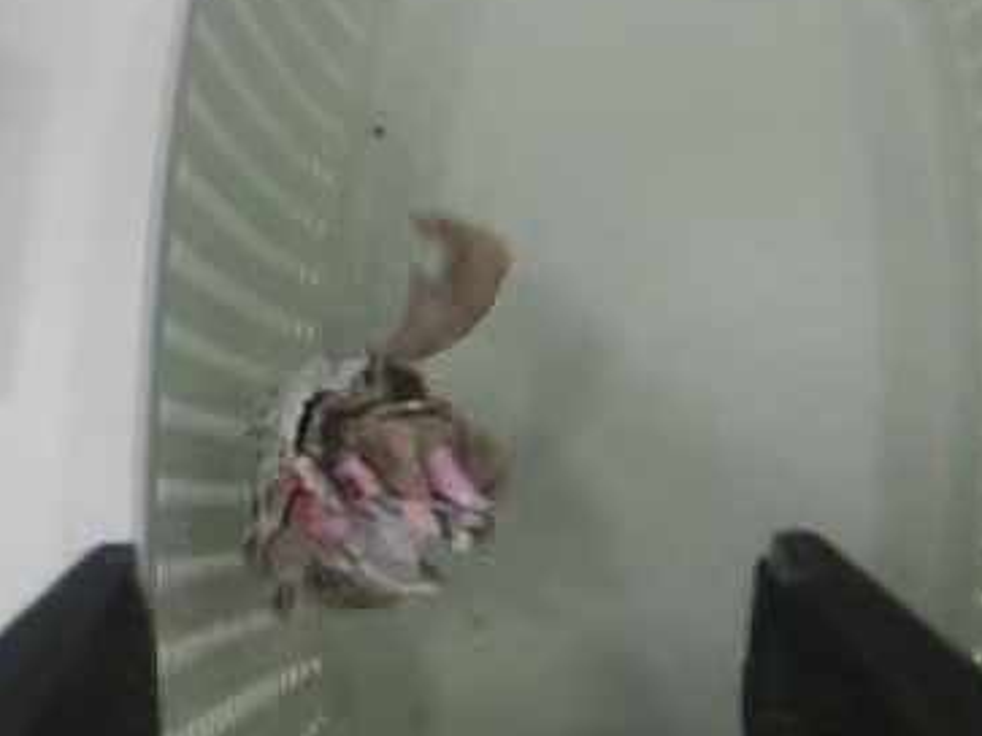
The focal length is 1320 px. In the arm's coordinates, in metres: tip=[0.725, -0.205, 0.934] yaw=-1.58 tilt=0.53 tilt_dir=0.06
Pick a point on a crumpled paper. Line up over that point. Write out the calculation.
Crumpled paper: at (371, 488)
Spot straight below the gripper: (459, 501)
Error right in the image ≈ -0.015 m
Error up in the image ≈ 0.004 m
Image right, in the arm's axes = (cos(yaw), sin(yaw)) = (cos(-1.58), sin(-1.58)) = (-0.009, -1.000)
Image up, in the arm's axes = (-sin(yaw), cos(yaw)) = (1.000, -0.009)
Move = error right · image right + error up · image up = -0.015 · (-0.009, -1.000) + 0.004 · (1.000, -0.009) = (0.004, 0.015) m
Target = tip + move = (0.725, -0.205) + (0.004, 0.015) = (0.729, -0.190) m
Distance to move = √(0.004² + 0.015²) = 0.016 m
Already lined up (within 0.02 m)? 0.016 < 0.02, so yes
